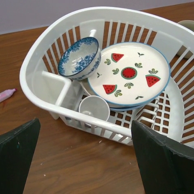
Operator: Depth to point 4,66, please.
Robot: 19.4 inches.
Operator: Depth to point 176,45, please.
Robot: 16.4 inches.
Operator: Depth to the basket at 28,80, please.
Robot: 11.7 inches.
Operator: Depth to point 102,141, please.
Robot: 15.7 inches.
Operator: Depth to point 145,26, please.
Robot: 16.8 inches.
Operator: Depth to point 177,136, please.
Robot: 15.6 inches.
